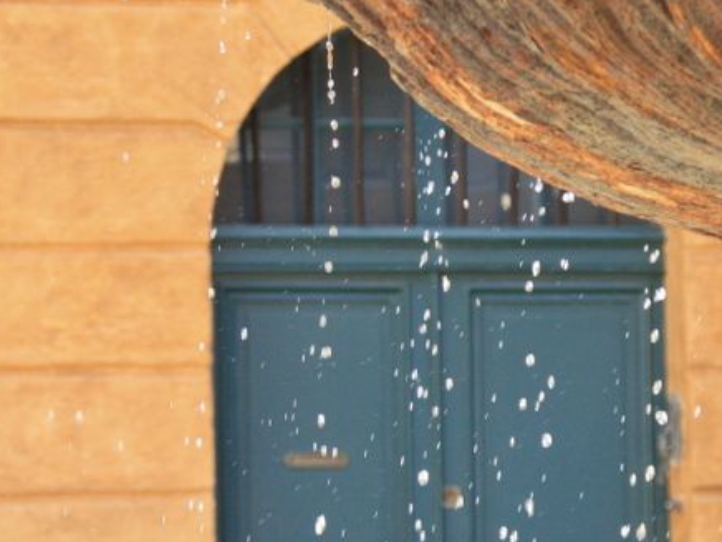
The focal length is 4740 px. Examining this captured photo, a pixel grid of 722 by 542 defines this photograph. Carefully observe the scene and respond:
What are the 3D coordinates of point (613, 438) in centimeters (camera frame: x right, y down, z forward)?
(83, 55, 1553)

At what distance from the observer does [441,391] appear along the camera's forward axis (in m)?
15.4

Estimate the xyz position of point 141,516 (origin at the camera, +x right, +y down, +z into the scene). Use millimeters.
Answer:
(-678, 757, 14676)

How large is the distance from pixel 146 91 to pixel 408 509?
5.29 ft

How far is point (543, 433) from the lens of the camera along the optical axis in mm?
15497

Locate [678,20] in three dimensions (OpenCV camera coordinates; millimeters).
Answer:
(351, -277, 5246)

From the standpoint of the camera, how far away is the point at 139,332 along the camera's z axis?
14.8 metres

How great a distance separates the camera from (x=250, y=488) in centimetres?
1526

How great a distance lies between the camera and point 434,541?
50.3 feet

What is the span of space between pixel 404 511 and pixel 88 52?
71.1 inches

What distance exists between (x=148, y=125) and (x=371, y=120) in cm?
96

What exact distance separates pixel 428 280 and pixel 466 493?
0.70 metres

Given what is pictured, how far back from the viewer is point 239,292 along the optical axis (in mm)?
15297

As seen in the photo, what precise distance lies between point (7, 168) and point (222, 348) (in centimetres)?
98

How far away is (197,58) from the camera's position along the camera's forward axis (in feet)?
49.2

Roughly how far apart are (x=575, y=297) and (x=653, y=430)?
19.9 inches

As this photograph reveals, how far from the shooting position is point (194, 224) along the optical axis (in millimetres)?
14842

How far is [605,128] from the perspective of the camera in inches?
234
